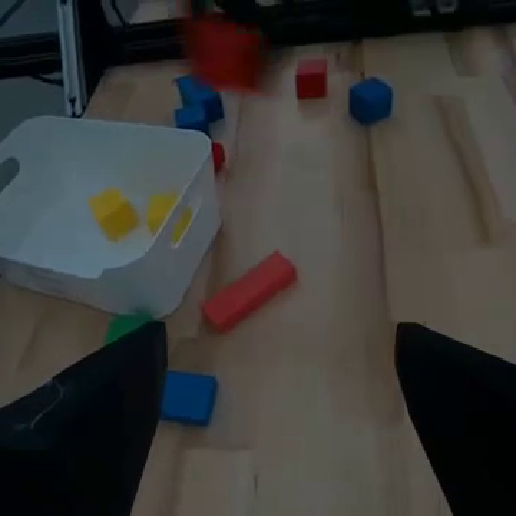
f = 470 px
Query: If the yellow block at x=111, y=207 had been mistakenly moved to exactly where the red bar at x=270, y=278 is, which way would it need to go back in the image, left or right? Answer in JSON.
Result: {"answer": "left"}
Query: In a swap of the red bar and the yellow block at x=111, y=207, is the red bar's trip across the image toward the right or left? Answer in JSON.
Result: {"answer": "left"}
